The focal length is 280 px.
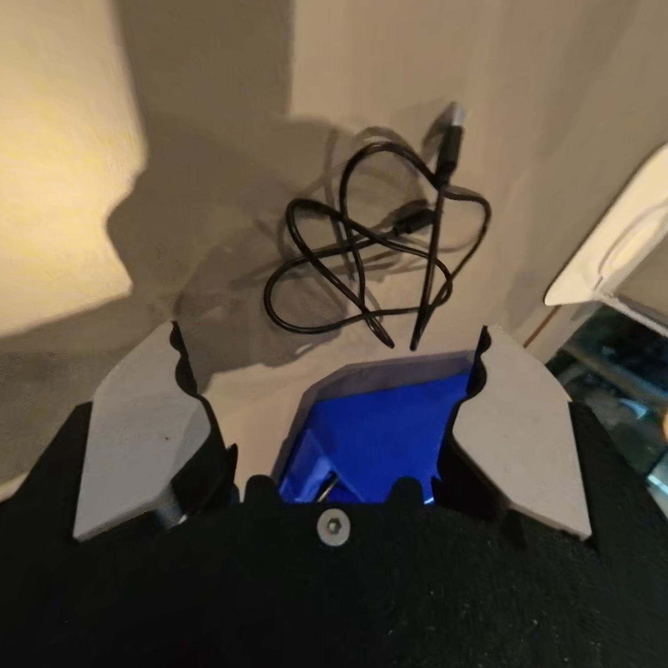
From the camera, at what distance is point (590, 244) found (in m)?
0.293

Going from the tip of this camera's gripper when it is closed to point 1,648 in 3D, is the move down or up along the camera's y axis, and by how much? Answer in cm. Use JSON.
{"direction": "down", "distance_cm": 5.4}

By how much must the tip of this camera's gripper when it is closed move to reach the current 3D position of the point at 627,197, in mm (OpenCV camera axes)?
(281, -121, 126)

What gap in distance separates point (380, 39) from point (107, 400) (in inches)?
6.16

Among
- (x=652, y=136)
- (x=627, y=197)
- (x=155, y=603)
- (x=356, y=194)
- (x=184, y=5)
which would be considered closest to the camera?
(x=155, y=603)

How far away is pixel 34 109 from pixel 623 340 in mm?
4314

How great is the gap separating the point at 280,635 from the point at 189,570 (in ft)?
0.055

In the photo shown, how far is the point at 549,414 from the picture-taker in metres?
0.074

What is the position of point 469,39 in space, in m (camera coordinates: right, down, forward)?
(0.059, -0.128, 0.122)

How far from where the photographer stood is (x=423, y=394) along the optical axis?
29.6cm

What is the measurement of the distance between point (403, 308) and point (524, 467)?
164mm

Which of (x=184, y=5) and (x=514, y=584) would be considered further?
(x=184, y=5)

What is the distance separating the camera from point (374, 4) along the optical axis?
100 mm

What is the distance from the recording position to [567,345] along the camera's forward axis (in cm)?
308.1

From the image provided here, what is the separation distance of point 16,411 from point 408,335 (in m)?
0.243

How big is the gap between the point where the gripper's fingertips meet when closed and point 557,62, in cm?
17.9

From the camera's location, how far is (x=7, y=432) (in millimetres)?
131

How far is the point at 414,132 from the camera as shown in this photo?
13.5 centimetres

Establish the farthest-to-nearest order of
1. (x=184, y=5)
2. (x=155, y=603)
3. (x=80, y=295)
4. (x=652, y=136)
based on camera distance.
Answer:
(x=652, y=136), (x=80, y=295), (x=184, y=5), (x=155, y=603)

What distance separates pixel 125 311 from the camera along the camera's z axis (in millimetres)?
123

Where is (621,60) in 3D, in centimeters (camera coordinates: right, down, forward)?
(17.2, -16.4, 16.8)

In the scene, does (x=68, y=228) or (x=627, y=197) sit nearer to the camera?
(x=68, y=228)

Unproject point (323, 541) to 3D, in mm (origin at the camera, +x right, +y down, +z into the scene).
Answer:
(-2, 35, 47)

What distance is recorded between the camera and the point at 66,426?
0.231 ft

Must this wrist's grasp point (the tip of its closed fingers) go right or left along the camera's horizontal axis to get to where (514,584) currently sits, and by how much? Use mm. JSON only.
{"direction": "right", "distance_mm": 27}

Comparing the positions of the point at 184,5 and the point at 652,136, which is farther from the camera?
the point at 652,136

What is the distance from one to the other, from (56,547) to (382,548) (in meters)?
0.057
